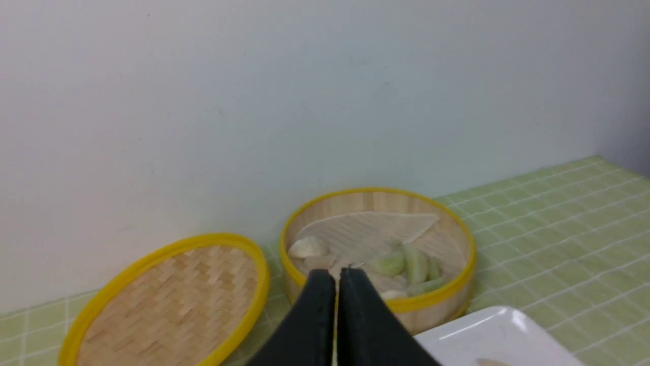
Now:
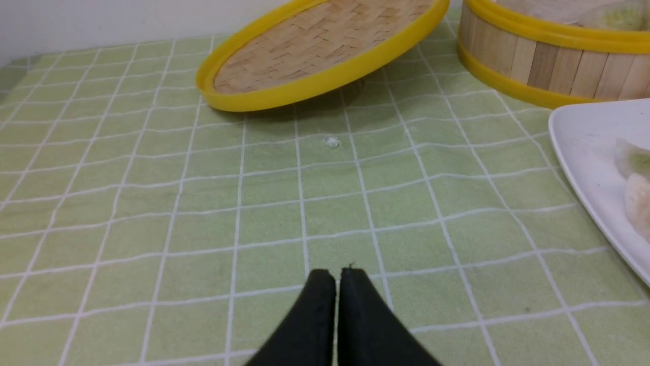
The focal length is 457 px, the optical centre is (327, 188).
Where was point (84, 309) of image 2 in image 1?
out of view
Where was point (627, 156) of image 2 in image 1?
out of view
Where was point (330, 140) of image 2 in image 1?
out of view
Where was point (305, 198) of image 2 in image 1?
out of view
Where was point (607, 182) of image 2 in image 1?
out of view
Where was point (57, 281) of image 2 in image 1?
out of view
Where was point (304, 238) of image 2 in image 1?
out of view
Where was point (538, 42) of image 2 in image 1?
hidden
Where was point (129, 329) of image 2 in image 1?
out of view
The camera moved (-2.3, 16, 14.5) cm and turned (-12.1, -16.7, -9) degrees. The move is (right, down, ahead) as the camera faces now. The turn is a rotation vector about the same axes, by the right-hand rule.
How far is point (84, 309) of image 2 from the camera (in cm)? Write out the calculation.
Match in image 1: out of view, so can't triangulate
Depth ~ 28.7 cm
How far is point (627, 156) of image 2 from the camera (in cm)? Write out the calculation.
Match in image 1: out of view, so can't triangulate
Depth ~ 32.6 cm
